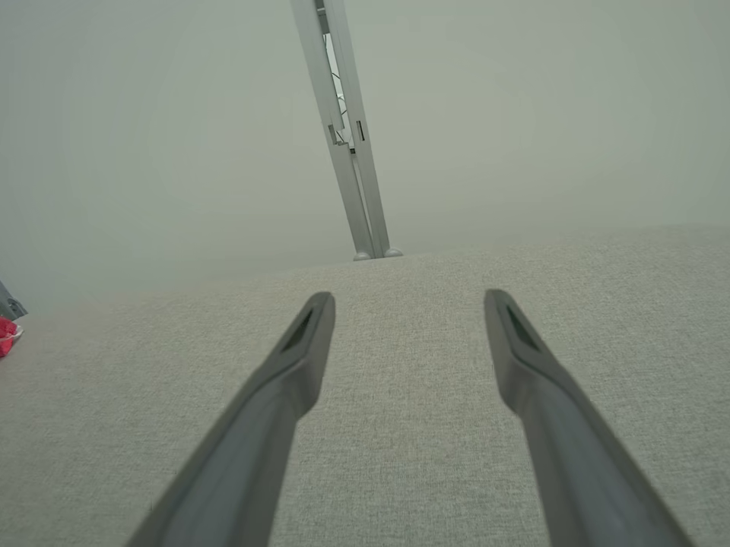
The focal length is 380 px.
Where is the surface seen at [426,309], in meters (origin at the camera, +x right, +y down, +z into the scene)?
(0.059, 0.035, 0.355)

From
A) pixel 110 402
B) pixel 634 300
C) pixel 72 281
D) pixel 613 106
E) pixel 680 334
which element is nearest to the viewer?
pixel 680 334

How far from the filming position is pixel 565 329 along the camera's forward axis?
0.294 m

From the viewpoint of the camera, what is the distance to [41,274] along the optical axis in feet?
3.267

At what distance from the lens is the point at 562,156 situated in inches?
25.01

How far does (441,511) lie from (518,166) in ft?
1.990

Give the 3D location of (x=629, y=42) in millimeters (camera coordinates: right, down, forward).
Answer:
(407, -358, 534)

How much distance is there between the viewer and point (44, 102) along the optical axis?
0.756 meters

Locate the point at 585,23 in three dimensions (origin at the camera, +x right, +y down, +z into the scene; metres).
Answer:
(0.335, -0.382, 0.536)

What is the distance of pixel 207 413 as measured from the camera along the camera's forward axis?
0.990 ft

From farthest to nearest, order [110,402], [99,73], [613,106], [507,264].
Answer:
[99,73] > [613,106] > [507,264] > [110,402]

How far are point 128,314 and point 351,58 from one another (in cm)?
51.1

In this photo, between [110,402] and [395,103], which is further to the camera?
[395,103]

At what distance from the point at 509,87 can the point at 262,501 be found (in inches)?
27.00

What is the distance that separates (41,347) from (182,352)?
22.3cm

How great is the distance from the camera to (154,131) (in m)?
0.748

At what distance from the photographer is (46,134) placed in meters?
0.792

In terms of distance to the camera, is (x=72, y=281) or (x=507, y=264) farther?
(x=72, y=281)

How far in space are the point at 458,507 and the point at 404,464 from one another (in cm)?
4.0

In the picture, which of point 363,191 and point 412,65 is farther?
point 363,191

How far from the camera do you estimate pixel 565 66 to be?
56.8cm

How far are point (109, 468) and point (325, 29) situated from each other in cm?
65.1

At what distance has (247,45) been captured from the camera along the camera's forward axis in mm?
642
